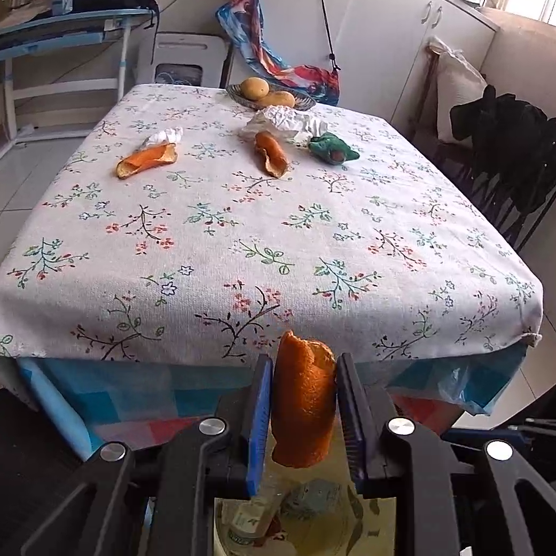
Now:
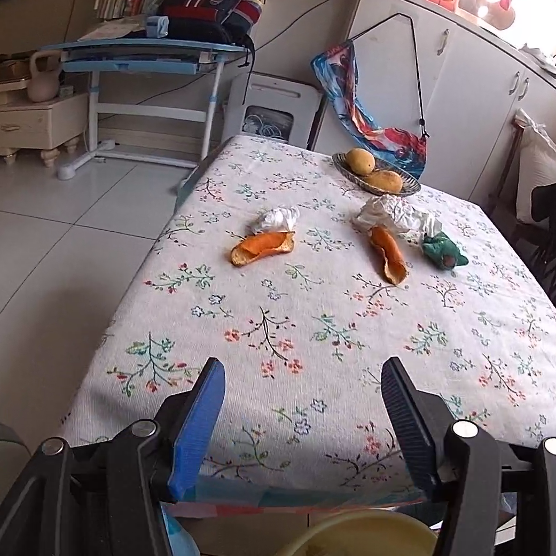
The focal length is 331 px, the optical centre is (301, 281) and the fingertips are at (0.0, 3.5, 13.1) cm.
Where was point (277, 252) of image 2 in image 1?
[160, 163]
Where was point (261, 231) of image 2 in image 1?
[145, 148]
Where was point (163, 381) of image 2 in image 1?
[50, 269]
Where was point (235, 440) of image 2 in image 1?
[110, 309]
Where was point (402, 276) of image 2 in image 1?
[285, 170]
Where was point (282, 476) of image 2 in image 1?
[162, 347]
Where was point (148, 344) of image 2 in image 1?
[41, 246]
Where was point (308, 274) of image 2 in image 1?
[188, 176]
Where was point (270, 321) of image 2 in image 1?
[148, 213]
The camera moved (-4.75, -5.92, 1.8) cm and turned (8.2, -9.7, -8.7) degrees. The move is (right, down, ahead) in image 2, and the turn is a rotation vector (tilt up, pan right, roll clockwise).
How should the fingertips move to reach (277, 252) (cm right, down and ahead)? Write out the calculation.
Same point in image 1: (160, 163)
Lens distortion: too large to triangulate
Estimated depth: about 29.4 cm
Right of the camera = (x - centre x) * depth / focal length = (277 - 301) * 29.4 / 331 = -2.1 cm
Down from the camera = (y - centre y) * depth / focal length = (252 - 281) * 29.4 / 331 = -2.6 cm
Offset = (right, down, depth) - fingertips = (-2.1, -2.6, 29.4) - (0.0, 3.5, 13.1) = (-2.1, -6.1, 16.3) cm
If I closed now, would that point be between the fingertips? no
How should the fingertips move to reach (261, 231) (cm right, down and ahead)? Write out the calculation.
Same point in image 1: (145, 148)
Lens distortion: too large to triangulate
Estimated depth: about 30.5 cm
Right of the camera = (x - centre x) * depth / focal length = (261 - 301) * 30.5 / 331 = -3.7 cm
Down from the camera = (y - centre y) * depth / focal length = (231 - 281) * 30.5 / 331 = -4.6 cm
Offset = (right, down, depth) - fingertips = (-3.7, -4.6, 30.5) - (0.0, 3.5, 13.1) = (-3.7, -8.1, 17.4) cm
If I closed now, would that point be between the fingertips? no
